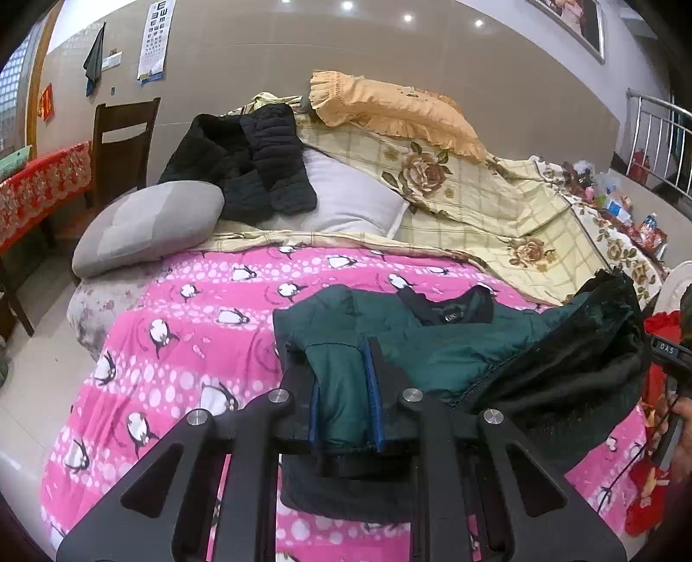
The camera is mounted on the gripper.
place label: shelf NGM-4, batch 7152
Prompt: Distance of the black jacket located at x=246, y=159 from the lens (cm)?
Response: 68.8 centimeters

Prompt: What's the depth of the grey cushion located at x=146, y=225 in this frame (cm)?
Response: 46.1 centimeters

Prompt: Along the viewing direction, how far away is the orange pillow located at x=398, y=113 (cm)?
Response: 76.9 centimeters

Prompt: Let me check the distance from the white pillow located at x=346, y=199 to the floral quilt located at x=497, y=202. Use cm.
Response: 67.7 centimeters

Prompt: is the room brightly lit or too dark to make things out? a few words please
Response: fairly well lit

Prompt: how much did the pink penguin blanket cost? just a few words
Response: can't tell from the photo

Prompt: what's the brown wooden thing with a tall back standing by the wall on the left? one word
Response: chair

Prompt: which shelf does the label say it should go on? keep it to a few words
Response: shelf NGM-4

